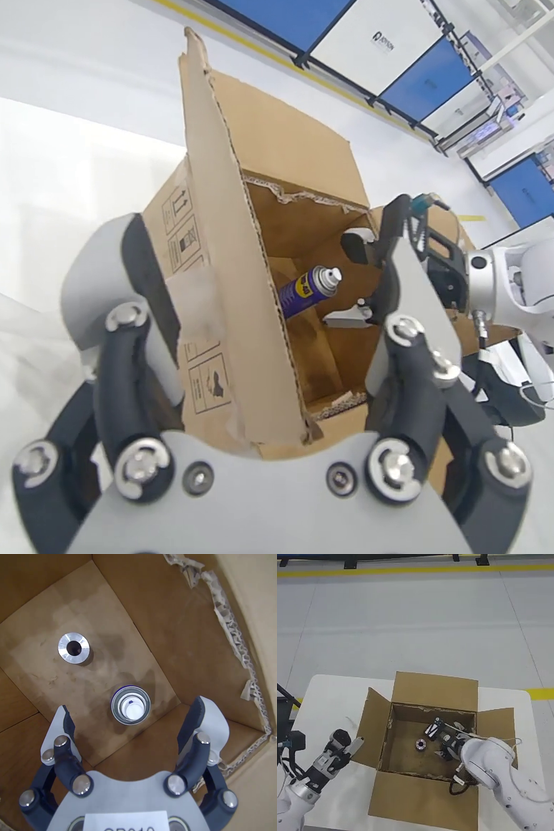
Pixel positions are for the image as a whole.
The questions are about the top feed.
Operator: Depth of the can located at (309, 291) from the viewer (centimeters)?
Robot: 45.6 centimeters.
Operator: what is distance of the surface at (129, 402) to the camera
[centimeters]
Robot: 7.1 centimeters.
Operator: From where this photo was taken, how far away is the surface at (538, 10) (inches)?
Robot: 167.4 inches.
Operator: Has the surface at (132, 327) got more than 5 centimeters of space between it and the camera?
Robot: Yes.
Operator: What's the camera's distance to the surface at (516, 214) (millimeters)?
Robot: 5449 millimeters.
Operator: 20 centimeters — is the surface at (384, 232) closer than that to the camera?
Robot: No.
